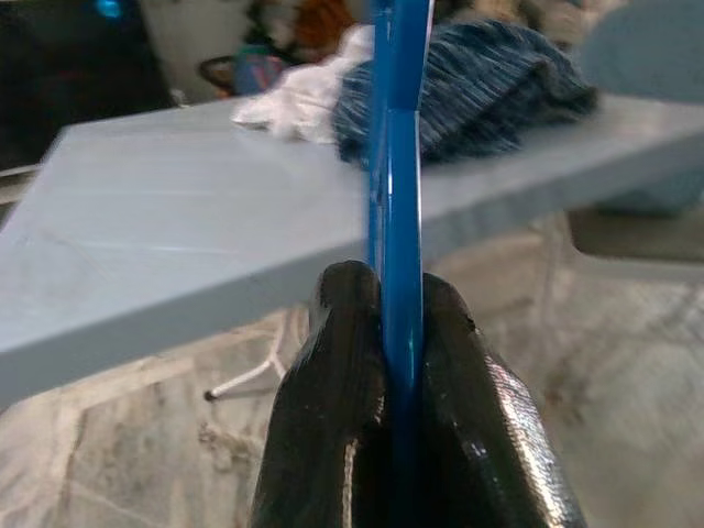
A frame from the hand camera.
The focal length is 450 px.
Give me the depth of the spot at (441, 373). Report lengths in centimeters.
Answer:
6.3 cm
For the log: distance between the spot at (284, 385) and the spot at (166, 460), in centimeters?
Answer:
110.9 cm
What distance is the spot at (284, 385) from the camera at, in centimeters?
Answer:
6.5 cm
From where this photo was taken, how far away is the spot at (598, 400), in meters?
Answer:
1.062 m
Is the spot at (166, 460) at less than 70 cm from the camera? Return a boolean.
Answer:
False
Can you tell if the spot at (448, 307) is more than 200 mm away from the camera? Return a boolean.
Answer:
False
